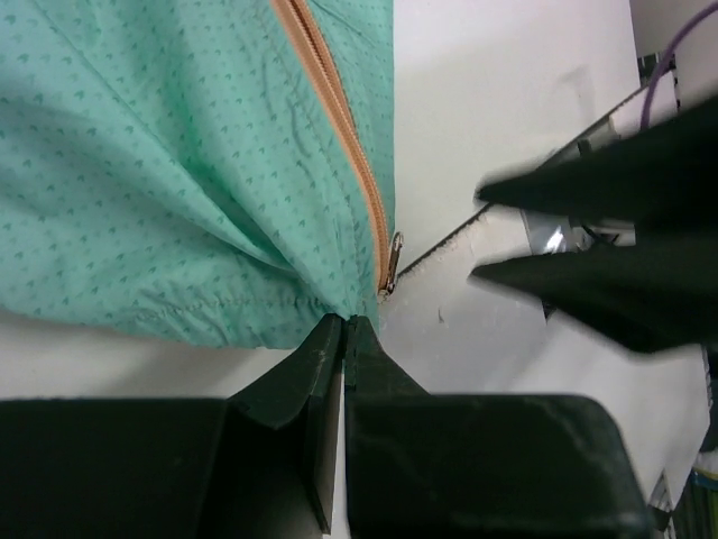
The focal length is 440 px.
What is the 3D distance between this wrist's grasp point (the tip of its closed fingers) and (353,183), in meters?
0.053

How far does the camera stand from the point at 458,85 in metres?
0.299

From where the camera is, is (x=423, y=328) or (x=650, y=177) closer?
(x=650, y=177)

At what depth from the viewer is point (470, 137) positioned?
30.8cm

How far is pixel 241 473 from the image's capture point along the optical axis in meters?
0.042

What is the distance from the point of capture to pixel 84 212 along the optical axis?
0.140 metres

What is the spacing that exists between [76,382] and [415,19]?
270 mm

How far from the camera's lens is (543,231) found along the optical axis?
1.187ft

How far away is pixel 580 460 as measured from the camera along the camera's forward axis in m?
0.031

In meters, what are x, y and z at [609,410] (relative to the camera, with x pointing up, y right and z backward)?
(-0.147, 0.274, -0.483)

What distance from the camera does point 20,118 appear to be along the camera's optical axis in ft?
0.419

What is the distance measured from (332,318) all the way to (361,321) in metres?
0.010

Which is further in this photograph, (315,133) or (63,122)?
(315,133)

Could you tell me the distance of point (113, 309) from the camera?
144 mm

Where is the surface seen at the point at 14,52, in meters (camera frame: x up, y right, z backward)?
(0.065, -0.100, -0.123)

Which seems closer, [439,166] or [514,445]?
[514,445]

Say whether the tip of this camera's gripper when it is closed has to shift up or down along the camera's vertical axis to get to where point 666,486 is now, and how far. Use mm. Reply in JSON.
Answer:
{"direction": "down", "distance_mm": 284}

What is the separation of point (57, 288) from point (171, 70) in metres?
0.081

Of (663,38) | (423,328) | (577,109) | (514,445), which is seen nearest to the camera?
(514,445)

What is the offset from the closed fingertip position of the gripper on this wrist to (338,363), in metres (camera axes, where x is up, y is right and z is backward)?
(-0.005, 0.000, 0.041)

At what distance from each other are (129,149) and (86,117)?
0.58 inches

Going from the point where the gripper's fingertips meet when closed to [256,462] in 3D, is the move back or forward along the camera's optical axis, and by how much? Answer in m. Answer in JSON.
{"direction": "back", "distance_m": 0.104}

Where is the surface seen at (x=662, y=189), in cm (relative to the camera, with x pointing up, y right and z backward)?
(3.2, 10.8, -15.7)

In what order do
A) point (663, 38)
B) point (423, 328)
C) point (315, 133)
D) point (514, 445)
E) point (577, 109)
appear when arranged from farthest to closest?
point (663, 38), point (577, 109), point (423, 328), point (315, 133), point (514, 445)

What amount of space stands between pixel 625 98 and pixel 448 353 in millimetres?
366

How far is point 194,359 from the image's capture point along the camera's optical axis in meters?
0.199

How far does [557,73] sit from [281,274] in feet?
1.124
